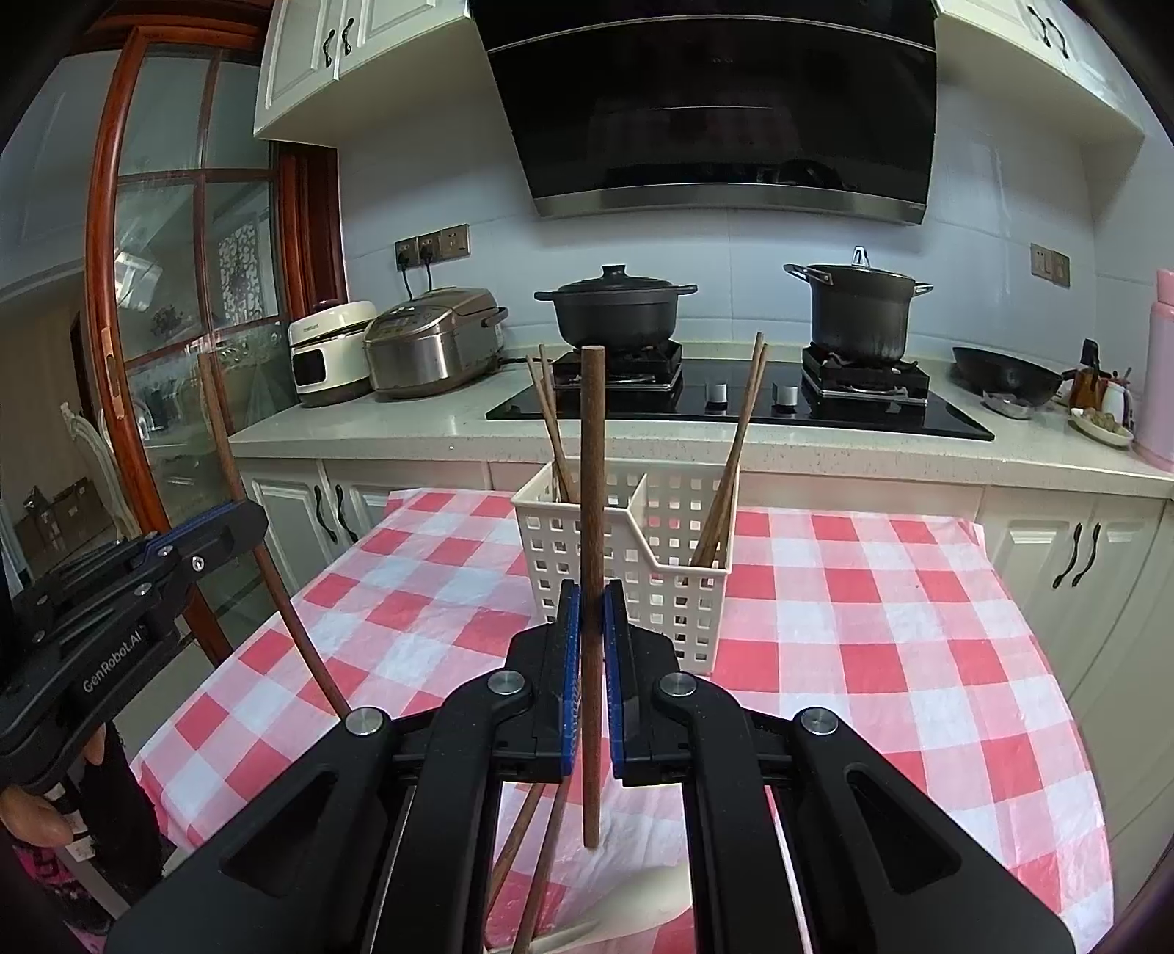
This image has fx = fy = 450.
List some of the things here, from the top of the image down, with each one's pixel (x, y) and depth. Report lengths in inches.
black cooking pot: [614, 310]; 28.1 in
black cooking pot: [861, 312]; 23.8 in
silver rice cooker: [439, 340]; 33.3 in
white rice cooker: [329, 365]; 36.3 in
black gas stove: [821, 390]; 26.3 in
white plastic utensil basket: [657, 512]; 14.2 in

